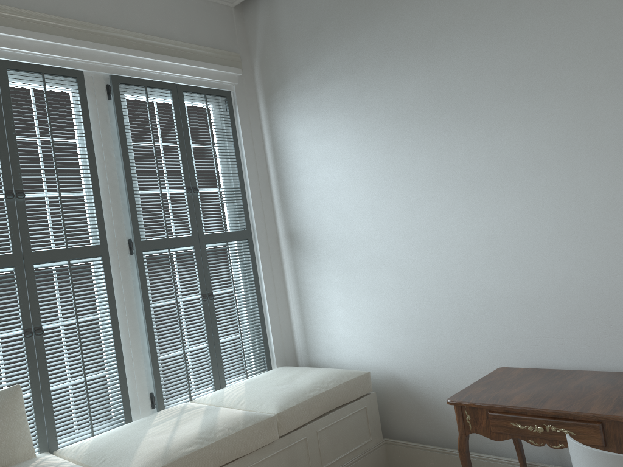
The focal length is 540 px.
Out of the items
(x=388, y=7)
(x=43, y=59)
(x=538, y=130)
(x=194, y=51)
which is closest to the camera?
(x=538, y=130)

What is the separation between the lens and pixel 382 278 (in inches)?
128

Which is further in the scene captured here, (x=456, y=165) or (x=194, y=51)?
(x=194, y=51)

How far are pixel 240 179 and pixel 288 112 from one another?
22.1 inches

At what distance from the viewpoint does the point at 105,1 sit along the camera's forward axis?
3.13m

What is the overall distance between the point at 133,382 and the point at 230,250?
39.2 inches

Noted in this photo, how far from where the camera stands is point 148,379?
120 inches

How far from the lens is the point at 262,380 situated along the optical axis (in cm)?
323

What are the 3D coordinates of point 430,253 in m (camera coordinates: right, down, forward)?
(0.66, 0.11, 3.00)

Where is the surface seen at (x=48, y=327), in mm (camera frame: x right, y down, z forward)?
(-1295, 464, 2662)

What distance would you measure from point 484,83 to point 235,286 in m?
1.93

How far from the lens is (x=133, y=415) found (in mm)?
2965

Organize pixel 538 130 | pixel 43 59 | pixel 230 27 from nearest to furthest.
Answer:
1. pixel 538 130
2. pixel 43 59
3. pixel 230 27

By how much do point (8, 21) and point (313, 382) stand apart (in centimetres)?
246

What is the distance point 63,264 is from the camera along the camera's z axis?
2745mm

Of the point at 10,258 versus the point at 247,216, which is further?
the point at 247,216

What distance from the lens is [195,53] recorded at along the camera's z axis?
354 centimetres

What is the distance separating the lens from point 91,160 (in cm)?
292

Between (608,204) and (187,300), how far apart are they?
2.29 m

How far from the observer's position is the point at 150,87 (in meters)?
3.25

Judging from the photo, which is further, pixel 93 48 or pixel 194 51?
pixel 194 51

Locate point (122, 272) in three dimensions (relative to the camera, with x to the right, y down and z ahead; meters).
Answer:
(-1.06, 0.22, 3.03)

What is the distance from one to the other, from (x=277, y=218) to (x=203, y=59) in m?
1.18
